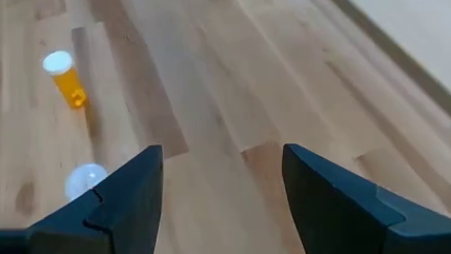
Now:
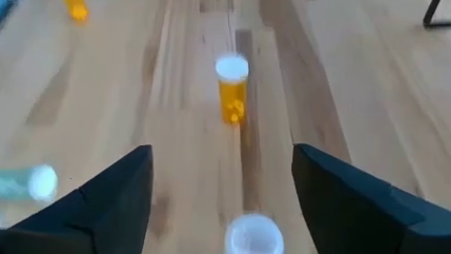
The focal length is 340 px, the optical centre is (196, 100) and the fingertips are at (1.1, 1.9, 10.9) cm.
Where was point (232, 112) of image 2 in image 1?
[76, 98]
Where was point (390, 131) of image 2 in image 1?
[200, 82]
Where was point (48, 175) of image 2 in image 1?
out of view
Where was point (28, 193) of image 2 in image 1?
out of view
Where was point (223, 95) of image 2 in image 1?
[62, 87]
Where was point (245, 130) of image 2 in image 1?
[89, 110]
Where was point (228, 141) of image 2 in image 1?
[76, 124]
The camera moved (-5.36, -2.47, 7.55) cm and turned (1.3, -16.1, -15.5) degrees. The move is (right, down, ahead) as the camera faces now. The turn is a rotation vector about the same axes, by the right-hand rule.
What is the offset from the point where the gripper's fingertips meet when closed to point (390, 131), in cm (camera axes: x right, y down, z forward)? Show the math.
Same point in image 1: (200, 82)
Lens distortion: small
Corrected for the turn = (200, 82) rotated by (-1.3, 16.1, 15.5) degrees = (301, 104)
Parallax in x = 301 - 390 = -89 px
Pixels from centre = 301 - 196 = 105 px
Depth = (focal length * move right - pixels from centre * move ahead) / parallax = (340 * (-5.36) - 105 * 7.55) / (-89) = (-1822.4 - 792.75) / (-89) = -2615.15 / (-89) = 29.4 cm
Right of the camera: about 17.0 cm
Down from the camera: about 2.7 cm
From the fingertips = (right, down, depth) - fingertips = (17.0, 2.7, 29.4) - (1.1, 1.9, 10.9) = (15.9, 0.8, 18.5) cm
Between the fingers? no
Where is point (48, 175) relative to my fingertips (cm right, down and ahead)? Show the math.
Same point in image 1: out of view, so can't triangulate
Depth: about 27.2 cm
Right of the camera = (x - centre x) * depth / focal length = (48 - 196) * 27.2 / 340 = -11.8 cm
Down from the camera = (y - centre y) * depth / focal length = (175 - 100) * 27.2 / 340 = 6.0 cm
From the fingertips = (right, down, depth) - fingertips = (-11.8, 6.0, 27.2) - (1.1, 1.9, 10.9) = (-12.9, 4.1, 16.3) cm
Between the fingers? no
